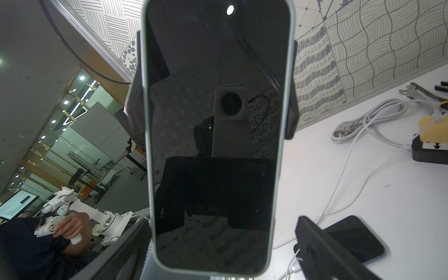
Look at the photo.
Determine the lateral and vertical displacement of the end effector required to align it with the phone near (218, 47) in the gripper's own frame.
To line the gripper up with the phone near (218, 47) in its own frame, it should move 0.1 in to the left and 3.5 in up.

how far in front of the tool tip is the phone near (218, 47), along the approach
Projected onto the approach axis, the distance from the fingertips to the phone near (218, 47) comes to 0.9 in.

